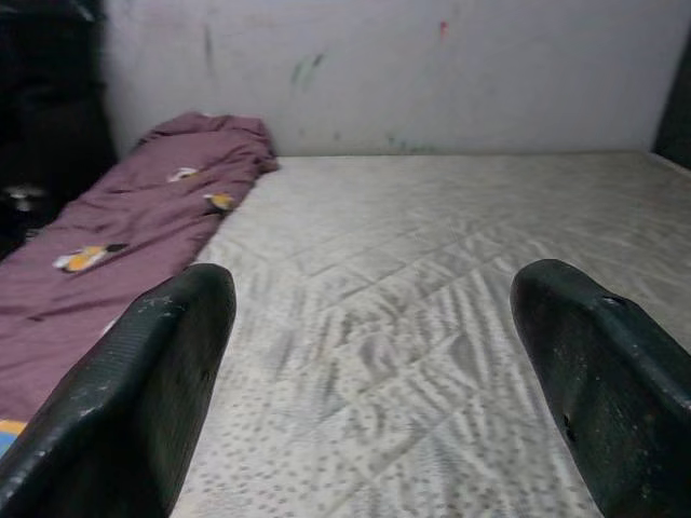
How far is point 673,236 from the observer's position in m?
0.920

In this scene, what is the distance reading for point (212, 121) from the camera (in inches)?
54.83

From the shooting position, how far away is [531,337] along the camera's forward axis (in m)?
0.092

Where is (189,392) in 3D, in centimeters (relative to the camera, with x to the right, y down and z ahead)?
(-2.8, 2.3, 7.7)

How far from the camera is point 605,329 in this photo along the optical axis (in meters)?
0.067

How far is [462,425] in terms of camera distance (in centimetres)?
53.2

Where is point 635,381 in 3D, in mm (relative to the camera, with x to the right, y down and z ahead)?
(40, 17, 60)

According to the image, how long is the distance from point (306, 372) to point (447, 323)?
24.0cm

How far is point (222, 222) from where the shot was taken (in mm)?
1047

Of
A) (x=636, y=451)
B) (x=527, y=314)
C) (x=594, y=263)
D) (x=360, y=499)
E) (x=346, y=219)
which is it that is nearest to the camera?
(x=636, y=451)

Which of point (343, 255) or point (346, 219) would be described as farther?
point (346, 219)

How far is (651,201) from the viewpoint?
1077mm

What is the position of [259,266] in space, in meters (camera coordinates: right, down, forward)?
(-0.178, 0.008, 0.870)

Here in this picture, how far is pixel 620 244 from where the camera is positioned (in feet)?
2.952

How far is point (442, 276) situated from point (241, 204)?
1.915ft

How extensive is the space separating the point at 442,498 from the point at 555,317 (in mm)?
447

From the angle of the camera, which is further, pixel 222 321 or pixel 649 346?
pixel 222 321

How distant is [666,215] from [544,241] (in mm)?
348

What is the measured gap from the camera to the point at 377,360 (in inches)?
24.99

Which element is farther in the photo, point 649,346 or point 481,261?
point 481,261

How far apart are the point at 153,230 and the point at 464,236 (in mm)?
677

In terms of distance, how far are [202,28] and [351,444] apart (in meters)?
1.306

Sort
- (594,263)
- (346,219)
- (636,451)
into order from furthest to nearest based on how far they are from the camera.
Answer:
(346,219) → (594,263) → (636,451)
